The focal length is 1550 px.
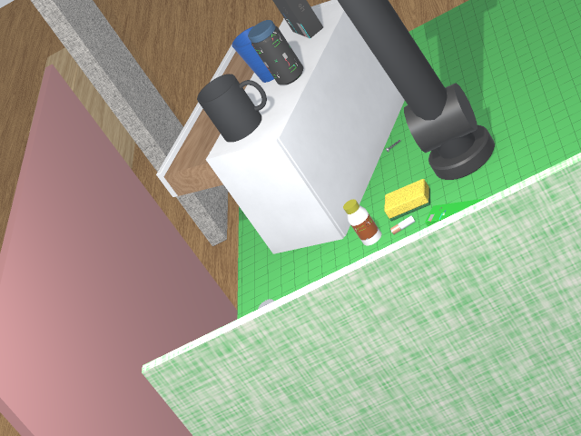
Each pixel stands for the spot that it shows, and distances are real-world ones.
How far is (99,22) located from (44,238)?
1.45 metres

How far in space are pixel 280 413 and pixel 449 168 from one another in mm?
687

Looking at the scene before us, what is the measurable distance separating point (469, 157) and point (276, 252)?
46.5cm

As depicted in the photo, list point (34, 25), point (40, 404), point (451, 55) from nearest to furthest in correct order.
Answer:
point (40, 404) < point (451, 55) < point (34, 25)

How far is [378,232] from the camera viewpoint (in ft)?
10.05

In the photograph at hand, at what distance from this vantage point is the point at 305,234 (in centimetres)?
316.4

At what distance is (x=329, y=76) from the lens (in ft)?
10.51

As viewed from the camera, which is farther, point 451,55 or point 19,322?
point 451,55

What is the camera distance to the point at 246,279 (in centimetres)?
321.7

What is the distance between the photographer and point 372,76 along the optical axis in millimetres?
3346

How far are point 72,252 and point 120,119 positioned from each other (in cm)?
120.4

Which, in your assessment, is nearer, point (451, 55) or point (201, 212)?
point (451, 55)

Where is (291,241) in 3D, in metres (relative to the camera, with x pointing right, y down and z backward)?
(0.003, 0.048, -3.191)

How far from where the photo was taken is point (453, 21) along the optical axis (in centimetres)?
360.4

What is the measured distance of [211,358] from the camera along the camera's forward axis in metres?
2.58

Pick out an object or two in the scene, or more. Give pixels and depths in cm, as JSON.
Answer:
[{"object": "jar", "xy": [275, 53], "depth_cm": 312.5}, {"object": "bottle", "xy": [361, 222], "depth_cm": 303.6}]

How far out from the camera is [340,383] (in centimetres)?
261.4

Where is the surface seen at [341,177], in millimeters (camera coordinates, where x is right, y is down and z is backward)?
(105, -83, -3169)
